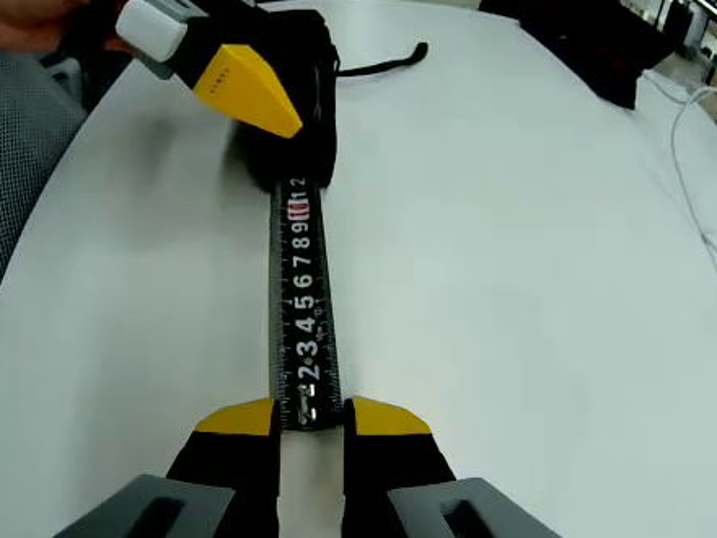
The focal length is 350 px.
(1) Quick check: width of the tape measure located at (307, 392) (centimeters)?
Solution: 2.3
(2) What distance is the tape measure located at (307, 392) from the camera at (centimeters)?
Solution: 10.9
